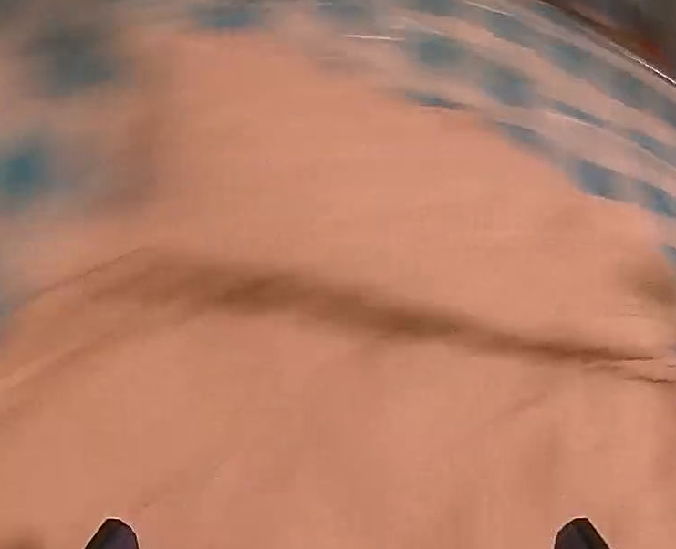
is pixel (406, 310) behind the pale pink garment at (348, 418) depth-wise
Yep
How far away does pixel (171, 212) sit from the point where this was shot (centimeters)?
Estimated at 29.7 centimeters.
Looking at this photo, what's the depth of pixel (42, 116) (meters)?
0.312 meters.
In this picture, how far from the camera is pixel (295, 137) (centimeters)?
The depth is 38.5 centimeters.
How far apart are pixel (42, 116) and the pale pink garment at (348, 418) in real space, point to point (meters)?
Just about 0.262 meters.
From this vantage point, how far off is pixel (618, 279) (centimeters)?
Approximately 45.1 centimeters.
